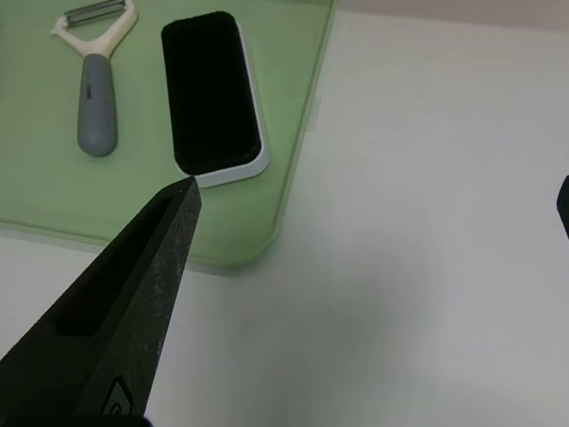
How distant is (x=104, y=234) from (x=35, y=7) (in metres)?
0.226

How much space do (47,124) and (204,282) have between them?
17.7 centimetres

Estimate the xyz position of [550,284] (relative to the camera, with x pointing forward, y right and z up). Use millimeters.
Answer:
(268, 160, -43)

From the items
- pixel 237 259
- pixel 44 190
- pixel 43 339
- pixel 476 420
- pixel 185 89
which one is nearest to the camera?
pixel 43 339

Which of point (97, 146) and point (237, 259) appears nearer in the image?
point (237, 259)

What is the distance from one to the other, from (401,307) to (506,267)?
0.070 m

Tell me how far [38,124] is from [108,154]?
2.54 inches

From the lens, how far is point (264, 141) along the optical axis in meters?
0.311

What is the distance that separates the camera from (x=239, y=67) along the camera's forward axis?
32.6cm

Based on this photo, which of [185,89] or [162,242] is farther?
[185,89]

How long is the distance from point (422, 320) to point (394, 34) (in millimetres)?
218

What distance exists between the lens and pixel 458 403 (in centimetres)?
25.3

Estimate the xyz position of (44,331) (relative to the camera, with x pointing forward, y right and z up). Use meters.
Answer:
(0.076, -0.036, -0.018)

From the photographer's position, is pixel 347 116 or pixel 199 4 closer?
pixel 347 116

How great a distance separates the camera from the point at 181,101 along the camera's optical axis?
323 millimetres

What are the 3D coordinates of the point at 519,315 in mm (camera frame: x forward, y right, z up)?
(264, 138, -60)

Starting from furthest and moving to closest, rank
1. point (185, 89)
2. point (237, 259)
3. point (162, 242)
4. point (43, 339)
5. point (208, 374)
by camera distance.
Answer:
1. point (185, 89)
2. point (237, 259)
3. point (208, 374)
4. point (162, 242)
5. point (43, 339)

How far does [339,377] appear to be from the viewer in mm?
269

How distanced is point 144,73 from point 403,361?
0.281 meters

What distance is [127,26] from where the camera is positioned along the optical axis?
0.388 m

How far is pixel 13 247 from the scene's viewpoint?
1.100 ft

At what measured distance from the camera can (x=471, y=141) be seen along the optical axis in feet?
1.020

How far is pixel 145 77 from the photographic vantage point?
0.372 meters
